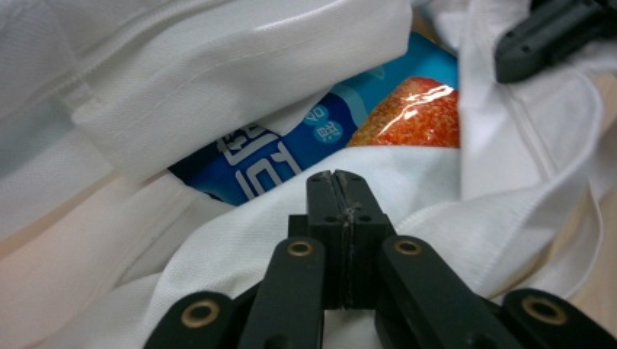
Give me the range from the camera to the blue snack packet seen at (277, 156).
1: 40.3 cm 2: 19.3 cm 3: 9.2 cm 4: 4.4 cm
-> 2
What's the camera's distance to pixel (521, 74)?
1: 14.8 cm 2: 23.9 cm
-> 1
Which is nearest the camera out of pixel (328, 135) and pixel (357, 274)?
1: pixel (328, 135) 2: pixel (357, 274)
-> 2
